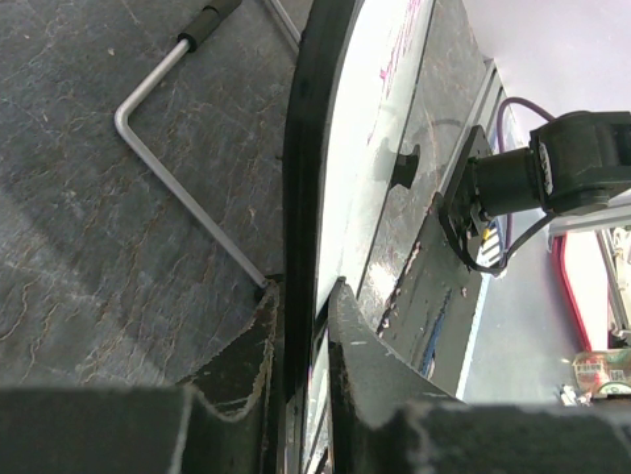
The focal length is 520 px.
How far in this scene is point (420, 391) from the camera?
8.2cm

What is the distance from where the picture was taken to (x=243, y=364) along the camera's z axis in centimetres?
9.3

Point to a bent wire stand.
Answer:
(162, 169)

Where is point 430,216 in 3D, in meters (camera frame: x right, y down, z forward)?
(0.100, -0.018, 0.451)

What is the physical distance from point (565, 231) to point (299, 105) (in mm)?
885

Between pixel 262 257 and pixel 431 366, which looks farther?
pixel 431 366

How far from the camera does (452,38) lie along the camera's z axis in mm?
613

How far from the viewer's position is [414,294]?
1.301 feet

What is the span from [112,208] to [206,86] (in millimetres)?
85

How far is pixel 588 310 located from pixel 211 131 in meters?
0.86

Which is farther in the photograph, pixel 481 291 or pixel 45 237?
pixel 481 291

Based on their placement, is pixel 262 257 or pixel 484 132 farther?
pixel 484 132

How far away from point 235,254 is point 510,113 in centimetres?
66.2

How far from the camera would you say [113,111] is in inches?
7.97

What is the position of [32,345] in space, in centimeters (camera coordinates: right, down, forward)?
(-9.0, 3.4, 16.3)

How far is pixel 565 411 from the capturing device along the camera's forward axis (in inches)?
1.34

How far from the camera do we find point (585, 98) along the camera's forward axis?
2.418ft

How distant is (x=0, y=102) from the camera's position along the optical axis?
0.549 feet
